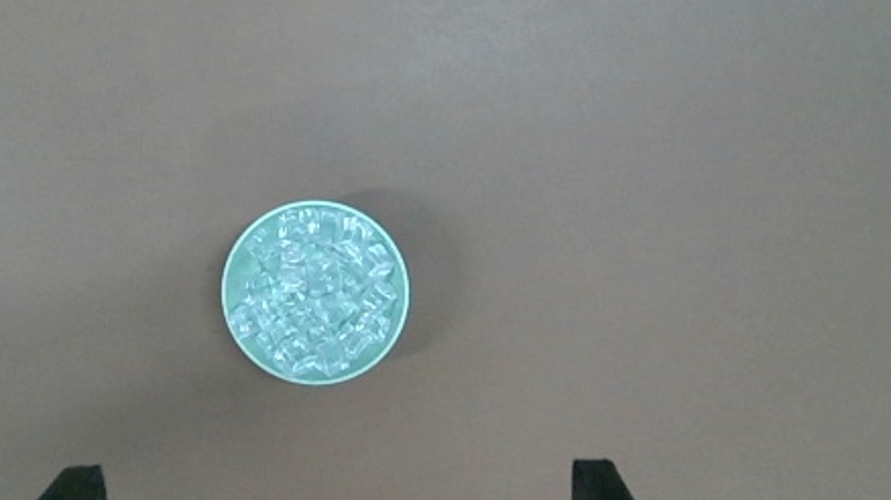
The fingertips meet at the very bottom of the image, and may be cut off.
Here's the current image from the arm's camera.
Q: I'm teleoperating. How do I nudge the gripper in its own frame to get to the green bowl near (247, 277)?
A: Measured from the fingertips in the end effector's frame, the green bowl near (247, 277) lies 92 mm left, 52 mm down and 411 mm forward.
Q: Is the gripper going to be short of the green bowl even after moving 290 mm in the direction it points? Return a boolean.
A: true
